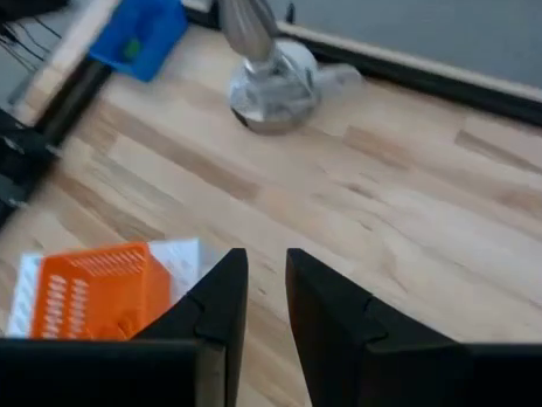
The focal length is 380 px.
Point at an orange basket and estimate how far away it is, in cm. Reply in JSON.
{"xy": [104, 285], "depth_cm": 36.4}
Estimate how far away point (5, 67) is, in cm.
229.6
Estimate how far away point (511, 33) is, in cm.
134.3
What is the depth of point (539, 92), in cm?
41.5
